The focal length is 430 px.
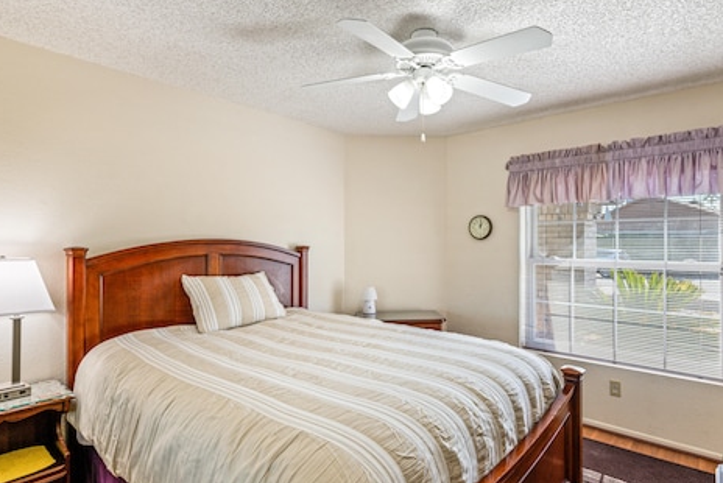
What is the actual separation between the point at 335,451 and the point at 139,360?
1359 millimetres

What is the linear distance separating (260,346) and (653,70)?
2.93 meters

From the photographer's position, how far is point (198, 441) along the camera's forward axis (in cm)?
140

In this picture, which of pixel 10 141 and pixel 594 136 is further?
pixel 594 136

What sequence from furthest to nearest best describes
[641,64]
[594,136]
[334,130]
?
[334,130] → [594,136] → [641,64]

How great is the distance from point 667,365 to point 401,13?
9.96ft

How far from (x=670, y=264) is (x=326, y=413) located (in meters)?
2.93

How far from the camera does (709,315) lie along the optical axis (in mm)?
2903

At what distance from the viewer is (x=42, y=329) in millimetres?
2446

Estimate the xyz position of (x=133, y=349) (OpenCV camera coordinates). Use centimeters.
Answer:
(-118, 56, 228)

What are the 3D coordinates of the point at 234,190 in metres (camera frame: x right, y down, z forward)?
(-0.99, -0.40, 3.41)

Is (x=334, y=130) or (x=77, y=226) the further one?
(x=334, y=130)

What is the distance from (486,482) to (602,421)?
2.49 metres

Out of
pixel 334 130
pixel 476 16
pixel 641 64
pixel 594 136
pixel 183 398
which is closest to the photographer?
pixel 183 398

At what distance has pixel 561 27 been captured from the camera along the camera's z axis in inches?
84.2

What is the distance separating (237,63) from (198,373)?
6.03 ft

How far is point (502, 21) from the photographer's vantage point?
2.06m

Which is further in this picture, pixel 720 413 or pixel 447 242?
pixel 447 242

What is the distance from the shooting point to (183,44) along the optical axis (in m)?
2.42

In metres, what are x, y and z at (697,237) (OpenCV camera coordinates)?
(2.39, -0.03, 2.95)

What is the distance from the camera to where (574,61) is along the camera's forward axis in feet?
8.34

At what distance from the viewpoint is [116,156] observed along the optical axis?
2768mm

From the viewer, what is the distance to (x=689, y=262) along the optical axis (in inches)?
117
